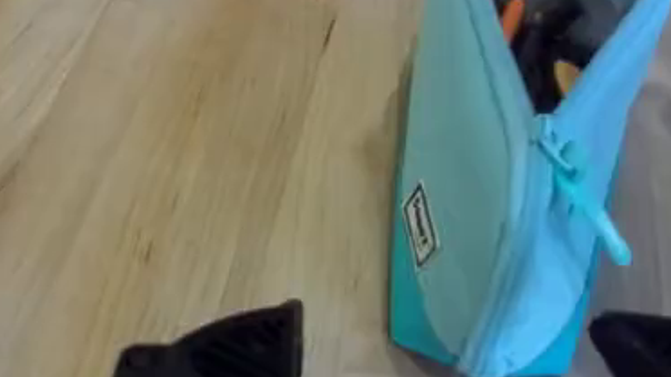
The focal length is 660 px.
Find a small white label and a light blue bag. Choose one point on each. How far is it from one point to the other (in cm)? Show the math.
Small white label: pixel (417, 213), depth ≈ 27.6 cm
Light blue bag: pixel (502, 222), depth ≈ 22.4 cm
Gap in the image plane ≈ 2.2 cm
Depth gap = 27.6 - 22.4 = 5.2 cm
Straight-line distance = sqrt(gap in the image plane^2 + depth gap^2) = sqrt(2.2^2 + 5.2^2) = 5.6 cm
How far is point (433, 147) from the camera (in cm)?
26.8
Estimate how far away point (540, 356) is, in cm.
26.2
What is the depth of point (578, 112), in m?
0.234
